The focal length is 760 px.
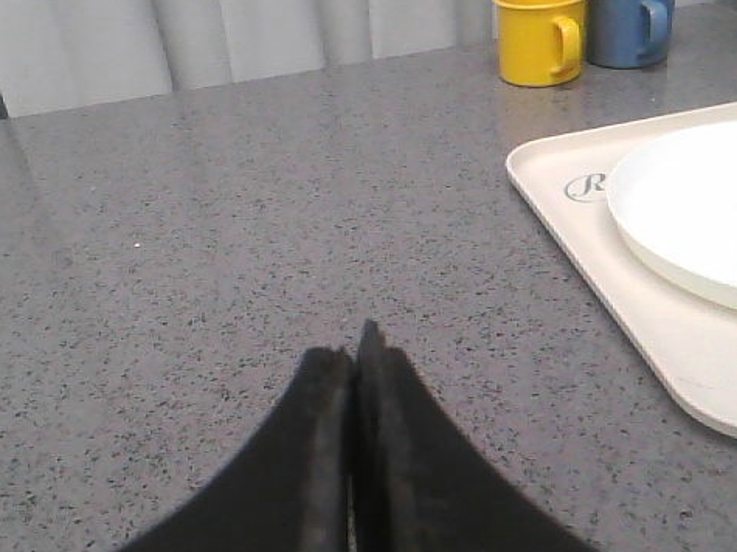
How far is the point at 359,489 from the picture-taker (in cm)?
10.4

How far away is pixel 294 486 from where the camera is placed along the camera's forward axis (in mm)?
79

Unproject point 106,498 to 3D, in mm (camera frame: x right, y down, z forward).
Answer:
(-104, 88, 308)

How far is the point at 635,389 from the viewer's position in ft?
1.06

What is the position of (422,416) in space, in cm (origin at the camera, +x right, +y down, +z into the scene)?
(0.7, 1.8, 9.8)

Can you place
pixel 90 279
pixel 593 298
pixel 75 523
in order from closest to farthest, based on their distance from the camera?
pixel 75 523 < pixel 593 298 < pixel 90 279

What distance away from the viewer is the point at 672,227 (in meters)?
0.42

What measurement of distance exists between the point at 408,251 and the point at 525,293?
7.5 cm

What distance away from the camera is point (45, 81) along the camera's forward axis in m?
0.68

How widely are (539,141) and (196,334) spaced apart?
10.24 inches

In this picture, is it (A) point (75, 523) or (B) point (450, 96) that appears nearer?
(A) point (75, 523)

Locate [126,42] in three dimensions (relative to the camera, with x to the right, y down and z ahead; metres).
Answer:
(-0.217, -0.209, 0.671)

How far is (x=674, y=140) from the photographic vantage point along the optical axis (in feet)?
1.55

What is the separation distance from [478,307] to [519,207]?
104 mm

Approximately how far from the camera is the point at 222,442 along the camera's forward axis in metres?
0.33

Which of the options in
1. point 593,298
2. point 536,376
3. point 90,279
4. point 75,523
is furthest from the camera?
point 90,279

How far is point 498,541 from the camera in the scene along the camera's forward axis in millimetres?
70

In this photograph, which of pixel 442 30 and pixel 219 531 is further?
pixel 442 30

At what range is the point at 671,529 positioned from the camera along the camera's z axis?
0.27 meters

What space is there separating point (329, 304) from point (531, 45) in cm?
32.7

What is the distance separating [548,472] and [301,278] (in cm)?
18.0

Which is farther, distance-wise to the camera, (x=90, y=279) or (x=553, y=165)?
(x=553, y=165)

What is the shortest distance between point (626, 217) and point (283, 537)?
0.38 metres
